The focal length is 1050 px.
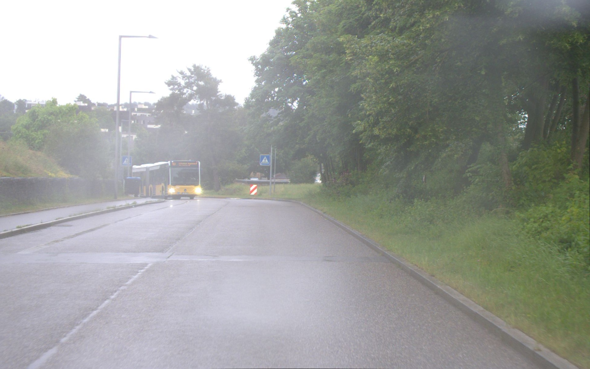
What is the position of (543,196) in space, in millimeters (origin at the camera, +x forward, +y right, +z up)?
(20209, 4798, -311)

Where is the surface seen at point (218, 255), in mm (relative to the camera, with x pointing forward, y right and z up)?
(16618, -1171, -1180)

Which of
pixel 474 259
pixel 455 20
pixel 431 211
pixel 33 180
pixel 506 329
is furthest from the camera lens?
pixel 33 180

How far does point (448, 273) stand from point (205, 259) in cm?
439

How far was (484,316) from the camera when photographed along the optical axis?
10100mm

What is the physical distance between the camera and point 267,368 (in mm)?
7558

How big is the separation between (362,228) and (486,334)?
14488mm

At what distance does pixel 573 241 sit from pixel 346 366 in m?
6.63

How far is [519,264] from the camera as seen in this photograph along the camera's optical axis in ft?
45.1

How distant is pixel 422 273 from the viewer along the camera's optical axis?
1425 cm

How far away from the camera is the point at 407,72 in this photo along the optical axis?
64.5ft

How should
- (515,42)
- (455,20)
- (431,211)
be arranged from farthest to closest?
(431,211) > (455,20) > (515,42)

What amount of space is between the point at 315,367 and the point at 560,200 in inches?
471

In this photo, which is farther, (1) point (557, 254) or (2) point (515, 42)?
(2) point (515, 42)

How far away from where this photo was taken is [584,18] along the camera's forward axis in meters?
18.4

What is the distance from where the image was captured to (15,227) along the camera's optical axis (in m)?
22.7

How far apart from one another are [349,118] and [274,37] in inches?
1021

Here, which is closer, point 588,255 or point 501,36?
point 588,255

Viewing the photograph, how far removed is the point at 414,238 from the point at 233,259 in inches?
159

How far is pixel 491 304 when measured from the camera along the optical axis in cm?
1023

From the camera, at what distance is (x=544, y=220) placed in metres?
15.9

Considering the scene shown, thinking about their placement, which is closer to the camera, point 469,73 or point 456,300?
point 456,300

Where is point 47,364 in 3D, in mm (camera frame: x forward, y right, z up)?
(7579, -1766, -1313)
